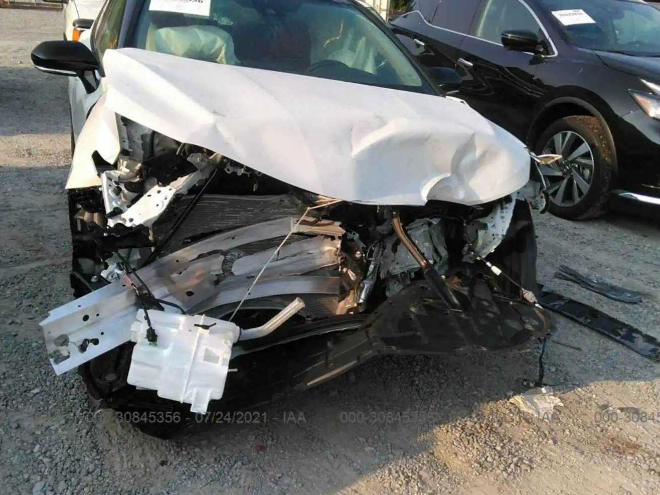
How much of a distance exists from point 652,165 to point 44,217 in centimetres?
438

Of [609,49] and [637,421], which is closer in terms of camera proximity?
[637,421]

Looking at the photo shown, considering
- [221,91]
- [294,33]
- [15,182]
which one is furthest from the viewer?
[15,182]

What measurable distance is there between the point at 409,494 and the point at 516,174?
1306mm

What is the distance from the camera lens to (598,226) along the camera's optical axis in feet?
17.2

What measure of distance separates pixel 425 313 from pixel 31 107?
7035 millimetres

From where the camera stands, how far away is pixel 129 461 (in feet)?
8.07

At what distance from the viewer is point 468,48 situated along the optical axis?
21.0 ft

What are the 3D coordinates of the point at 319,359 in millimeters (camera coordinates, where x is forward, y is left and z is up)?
(2423, 39, -408)

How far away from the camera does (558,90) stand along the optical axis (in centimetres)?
543

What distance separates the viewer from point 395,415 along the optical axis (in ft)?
9.31

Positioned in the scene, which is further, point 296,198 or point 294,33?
point 294,33

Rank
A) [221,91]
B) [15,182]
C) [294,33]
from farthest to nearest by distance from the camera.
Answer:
1. [15,182]
2. [294,33]
3. [221,91]

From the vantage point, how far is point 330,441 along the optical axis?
266 cm

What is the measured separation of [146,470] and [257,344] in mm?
613

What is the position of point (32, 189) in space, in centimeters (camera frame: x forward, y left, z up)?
(518, 234, 46)

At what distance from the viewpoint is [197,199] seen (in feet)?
8.22

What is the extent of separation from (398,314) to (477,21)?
4.92 meters

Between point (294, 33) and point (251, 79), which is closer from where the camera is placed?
point (251, 79)

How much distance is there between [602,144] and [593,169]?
20 centimetres

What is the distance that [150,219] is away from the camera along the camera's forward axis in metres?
2.30

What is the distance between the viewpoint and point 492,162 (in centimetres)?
264

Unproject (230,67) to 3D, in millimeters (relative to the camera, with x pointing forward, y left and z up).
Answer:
(2914, 441, 797)
